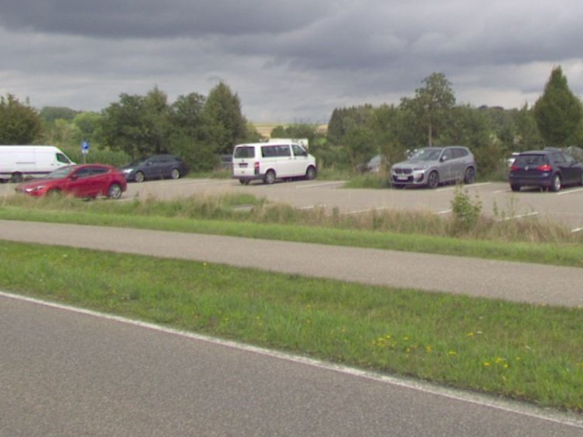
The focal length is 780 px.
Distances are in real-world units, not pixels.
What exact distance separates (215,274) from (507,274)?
170 inches

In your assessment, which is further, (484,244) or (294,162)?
(294,162)

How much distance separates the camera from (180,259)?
526 inches

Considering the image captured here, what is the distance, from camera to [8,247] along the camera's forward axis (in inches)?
636

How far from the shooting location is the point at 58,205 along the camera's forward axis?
26.5m

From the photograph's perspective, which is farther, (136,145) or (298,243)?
(136,145)

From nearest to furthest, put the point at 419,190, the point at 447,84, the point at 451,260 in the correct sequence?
the point at 451,260 → the point at 419,190 → the point at 447,84

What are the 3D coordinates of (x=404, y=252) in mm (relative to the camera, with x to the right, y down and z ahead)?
(1960, 564, 13441)

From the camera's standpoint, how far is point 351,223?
59.9ft

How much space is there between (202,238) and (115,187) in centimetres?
1650

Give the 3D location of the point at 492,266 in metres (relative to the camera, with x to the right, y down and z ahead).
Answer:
(3.02, 0.69, 11.54)

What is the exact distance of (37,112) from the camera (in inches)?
2520

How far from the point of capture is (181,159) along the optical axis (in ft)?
162

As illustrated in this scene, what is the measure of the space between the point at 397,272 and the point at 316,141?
5741 cm

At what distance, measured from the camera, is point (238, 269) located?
12.1m

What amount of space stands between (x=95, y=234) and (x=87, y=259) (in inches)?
157

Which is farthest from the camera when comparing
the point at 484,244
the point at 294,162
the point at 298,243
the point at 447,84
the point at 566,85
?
the point at 566,85

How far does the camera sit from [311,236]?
15.6 meters

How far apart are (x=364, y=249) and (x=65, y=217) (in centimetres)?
1079

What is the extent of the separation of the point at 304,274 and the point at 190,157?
36.9m

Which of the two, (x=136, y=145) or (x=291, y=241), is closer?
(x=291, y=241)

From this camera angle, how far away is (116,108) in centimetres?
4948

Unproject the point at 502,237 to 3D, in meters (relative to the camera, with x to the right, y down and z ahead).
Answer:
(4.18, 0.35, 15.18)
